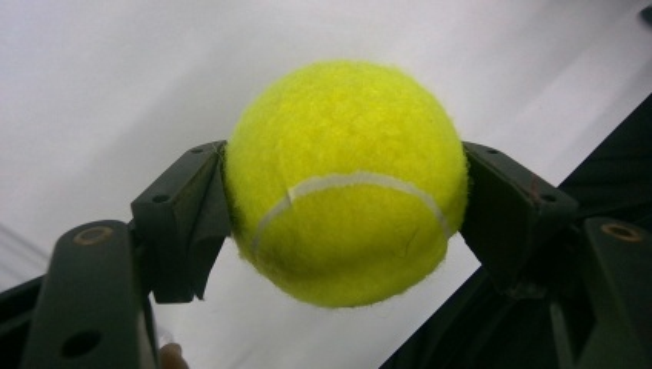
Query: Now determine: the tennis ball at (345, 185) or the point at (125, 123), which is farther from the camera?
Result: The point at (125, 123)
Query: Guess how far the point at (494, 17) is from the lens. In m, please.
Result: About 0.195 metres
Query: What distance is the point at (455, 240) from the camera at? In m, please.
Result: About 0.220 metres
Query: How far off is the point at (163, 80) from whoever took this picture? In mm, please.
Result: About 168 millimetres
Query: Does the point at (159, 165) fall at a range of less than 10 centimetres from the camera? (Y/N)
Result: N
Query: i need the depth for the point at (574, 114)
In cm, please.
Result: About 22.0 centimetres
